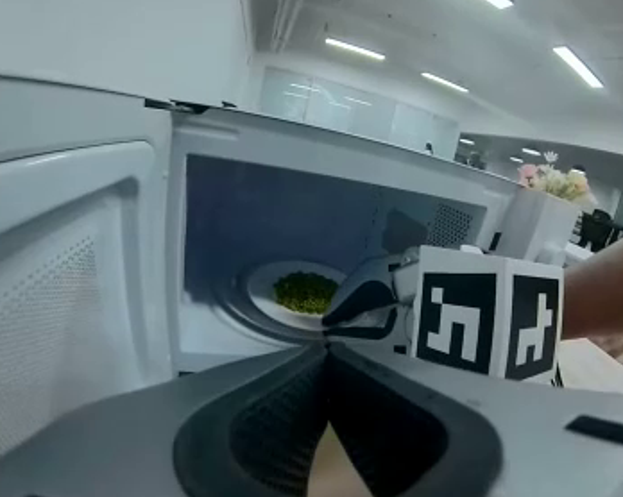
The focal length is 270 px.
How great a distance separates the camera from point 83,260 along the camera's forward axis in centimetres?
9.9

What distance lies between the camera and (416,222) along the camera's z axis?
354mm

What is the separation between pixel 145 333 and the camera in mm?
166

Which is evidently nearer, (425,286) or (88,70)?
(425,286)

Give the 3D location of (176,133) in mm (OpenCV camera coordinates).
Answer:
(-90, -74, 157)

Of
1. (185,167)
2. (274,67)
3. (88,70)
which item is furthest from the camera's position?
(274,67)

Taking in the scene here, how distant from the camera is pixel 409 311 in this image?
0.20 m

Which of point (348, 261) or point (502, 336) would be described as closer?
point (502, 336)

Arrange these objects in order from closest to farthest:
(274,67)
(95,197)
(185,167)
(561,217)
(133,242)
(95,197)
(133,242)
(185,167)
(561,217)
(274,67)

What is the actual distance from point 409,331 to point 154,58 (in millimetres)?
1060

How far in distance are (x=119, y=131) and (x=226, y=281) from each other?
0.27 meters

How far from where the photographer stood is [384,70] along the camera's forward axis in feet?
14.54

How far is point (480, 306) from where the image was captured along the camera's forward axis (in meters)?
0.12

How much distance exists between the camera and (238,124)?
16.2cm

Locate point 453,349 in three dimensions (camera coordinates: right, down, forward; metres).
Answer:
(0.072, 0.053, 0.126)

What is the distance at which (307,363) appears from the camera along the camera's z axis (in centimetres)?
9.6

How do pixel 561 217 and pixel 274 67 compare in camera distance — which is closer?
pixel 561 217

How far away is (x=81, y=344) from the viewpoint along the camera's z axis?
0.10 meters

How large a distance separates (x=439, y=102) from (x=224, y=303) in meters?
5.97

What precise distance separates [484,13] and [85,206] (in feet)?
14.97

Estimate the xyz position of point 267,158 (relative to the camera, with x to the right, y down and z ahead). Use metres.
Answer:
(-0.031, -0.062, 0.177)

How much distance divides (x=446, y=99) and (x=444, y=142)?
0.91 meters

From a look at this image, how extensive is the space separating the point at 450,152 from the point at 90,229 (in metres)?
6.13
